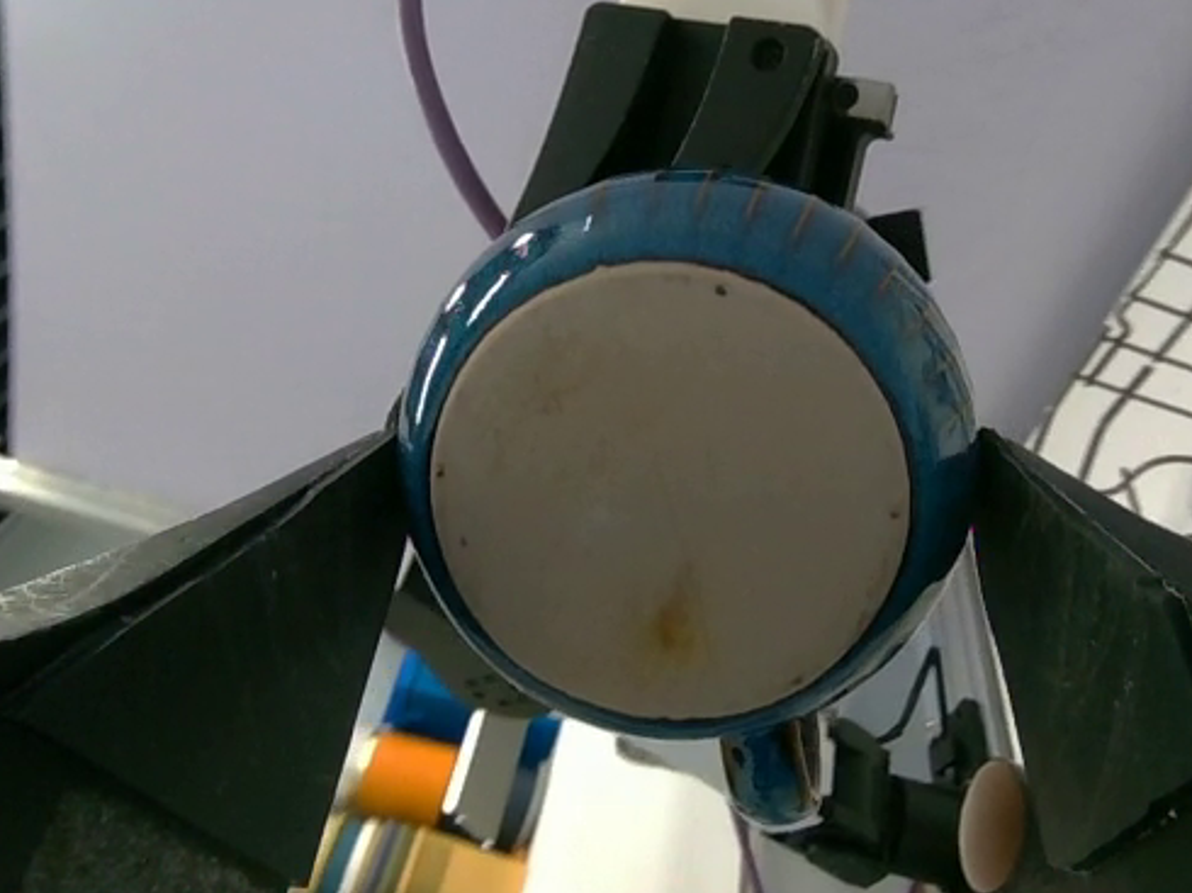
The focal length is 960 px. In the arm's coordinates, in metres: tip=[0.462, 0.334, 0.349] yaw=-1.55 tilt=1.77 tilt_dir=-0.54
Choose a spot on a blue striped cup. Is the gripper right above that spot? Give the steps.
Blue striped cup: at (677, 485)
Where the gripper would land: right of the picture
Gap right in the picture ≈ 0.005 m (as if seen from straight overhead; perspective puts the point's pixel left of the landing spot)
Gap up in the picture ≈ -0.025 m
Picture right, in the arm's axes = (cos(yaw), sin(yaw)) = (cos(-1.55), sin(-1.55)) = (0.021, -1.000)
Picture up, in the arm's axes = (-sin(yaw), cos(yaw)) = (1.000, 0.021)
Move = gap right × picture right + gap up × picture up = 0.005 × (0.021, -1.000) + (-0.025) × (1.000, 0.021) = (-0.025, -0.006) m
New position = tip + move = (0.462, 0.334) + (-0.025, -0.006) = (0.437, 0.328) m
Length of the move = √((-0.025)² + (-0.006)²) = 0.026 m
Lined up (within 0.02 m)? 0.026 ≥ 0.02, so no
